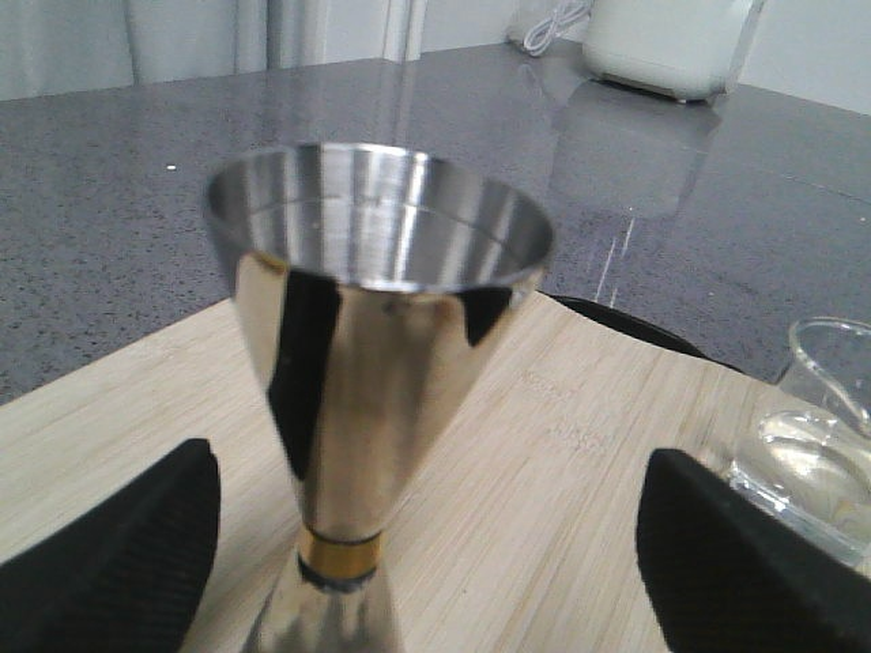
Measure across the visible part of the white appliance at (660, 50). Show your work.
Actual span ≈ 21.2 cm
Edges: (583, 50), (746, 50)
Span in pixels = 746 − 583 = 163 px
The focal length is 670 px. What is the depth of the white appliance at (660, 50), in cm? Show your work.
Depth = focal length × actual span ÷ span in pixels = 670 × 21.2 ÷ 163 = 87.1 cm
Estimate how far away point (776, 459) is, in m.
0.213
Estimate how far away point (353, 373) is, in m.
0.079
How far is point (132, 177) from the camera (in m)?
0.409
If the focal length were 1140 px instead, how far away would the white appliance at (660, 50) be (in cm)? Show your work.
Depth = focal length × actual span ÷ span in pixels = 1140 × 21.2 ÷ 163 = 148.3 cm
